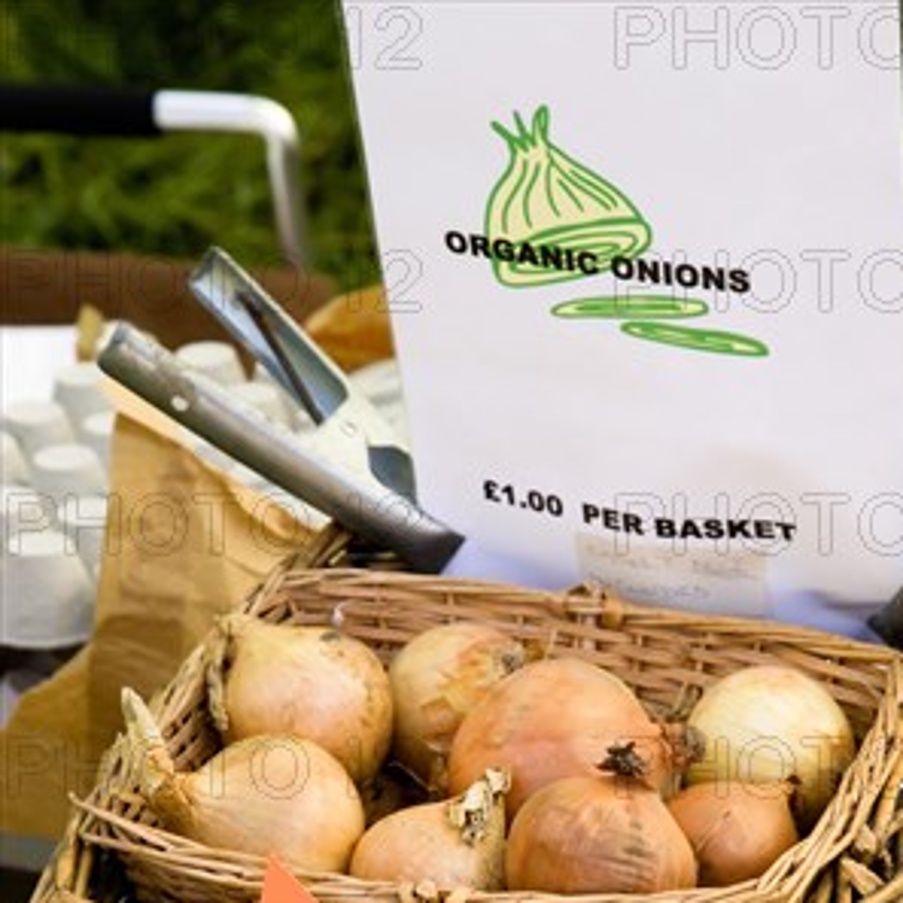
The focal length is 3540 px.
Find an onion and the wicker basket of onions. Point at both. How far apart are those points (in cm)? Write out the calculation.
Onion: at (253, 795), depth ≈ 136.8 cm
Wicker basket of onions: at (521, 801), depth ≈ 139.6 cm
Gap in the image plane ≈ 10.3 cm
Depth gap = 139.6 − 136.8 = 2.8 cm
Total distance = √(gap in the image plane² + depth gap²) = √(10.3² + 2.8²) = 10.7 cm
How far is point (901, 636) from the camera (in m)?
1.501
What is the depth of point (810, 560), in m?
1.512
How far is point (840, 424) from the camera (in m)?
1.466
